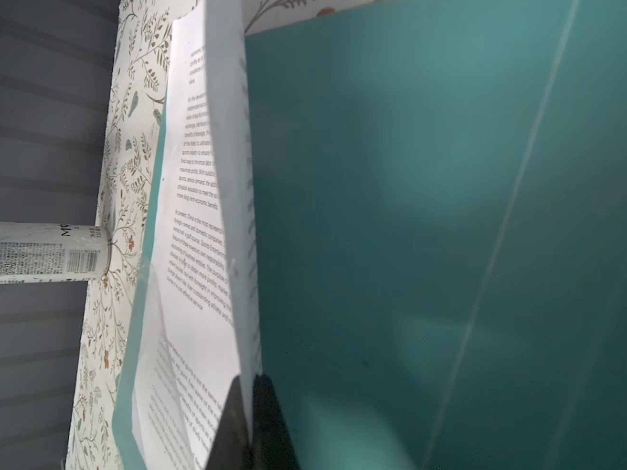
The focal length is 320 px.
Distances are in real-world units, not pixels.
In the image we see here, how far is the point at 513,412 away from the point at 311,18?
0.136m

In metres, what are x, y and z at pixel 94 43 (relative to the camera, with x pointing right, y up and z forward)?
(-0.295, 0.244, 0.373)

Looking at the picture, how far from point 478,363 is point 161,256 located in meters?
0.199

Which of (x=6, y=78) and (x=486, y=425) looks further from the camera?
(x=6, y=78)

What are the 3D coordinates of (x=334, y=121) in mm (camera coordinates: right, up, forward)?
(7, 40, 119)

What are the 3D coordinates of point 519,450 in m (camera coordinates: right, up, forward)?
(0.043, -0.043, 0.083)

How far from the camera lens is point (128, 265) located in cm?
27.5

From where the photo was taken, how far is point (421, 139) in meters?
0.098

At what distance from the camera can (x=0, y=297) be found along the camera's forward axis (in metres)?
0.352

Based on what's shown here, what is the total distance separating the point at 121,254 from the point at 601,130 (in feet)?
1.082

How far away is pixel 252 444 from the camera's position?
0.228 feet

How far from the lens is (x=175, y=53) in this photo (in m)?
0.215

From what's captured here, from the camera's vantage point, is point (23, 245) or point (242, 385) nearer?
point (242, 385)

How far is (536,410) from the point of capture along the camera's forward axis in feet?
0.267

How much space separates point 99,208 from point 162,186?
20.7 centimetres

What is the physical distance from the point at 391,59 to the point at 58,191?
1.494ft

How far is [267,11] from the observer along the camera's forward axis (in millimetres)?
151

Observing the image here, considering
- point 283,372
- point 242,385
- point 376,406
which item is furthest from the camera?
point 283,372

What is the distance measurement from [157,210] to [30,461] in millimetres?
477

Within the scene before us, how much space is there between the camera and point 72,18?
34.9cm

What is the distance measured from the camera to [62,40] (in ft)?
1.137

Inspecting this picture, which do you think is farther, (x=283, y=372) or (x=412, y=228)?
(x=283, y=372)

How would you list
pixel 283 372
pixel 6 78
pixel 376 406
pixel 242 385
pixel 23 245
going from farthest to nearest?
pixel 6 78 → pixel 23 245 → pixel 283 372 → pixel 376 406 → pixel 242 385
